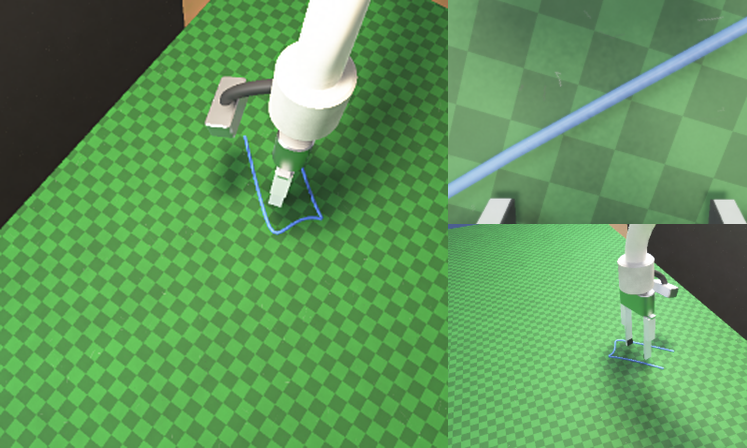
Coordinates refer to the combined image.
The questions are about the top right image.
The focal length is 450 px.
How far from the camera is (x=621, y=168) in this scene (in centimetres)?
14.5

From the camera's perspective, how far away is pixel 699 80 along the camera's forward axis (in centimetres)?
13.7

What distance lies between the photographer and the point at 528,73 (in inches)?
5.41

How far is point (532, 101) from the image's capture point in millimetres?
140

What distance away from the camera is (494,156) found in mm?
143

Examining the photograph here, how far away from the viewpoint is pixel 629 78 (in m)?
0.137
